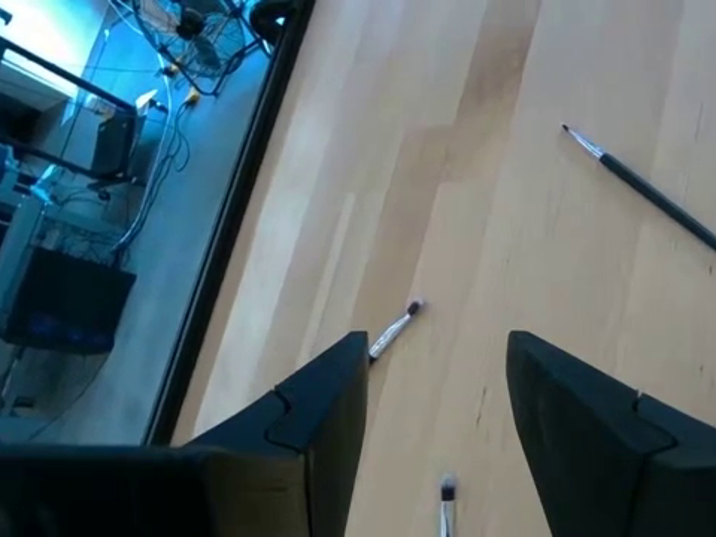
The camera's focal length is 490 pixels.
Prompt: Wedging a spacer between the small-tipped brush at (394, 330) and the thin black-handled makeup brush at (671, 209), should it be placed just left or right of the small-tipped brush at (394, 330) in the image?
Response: right

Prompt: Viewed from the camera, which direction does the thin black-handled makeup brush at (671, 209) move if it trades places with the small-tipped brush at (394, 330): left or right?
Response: left

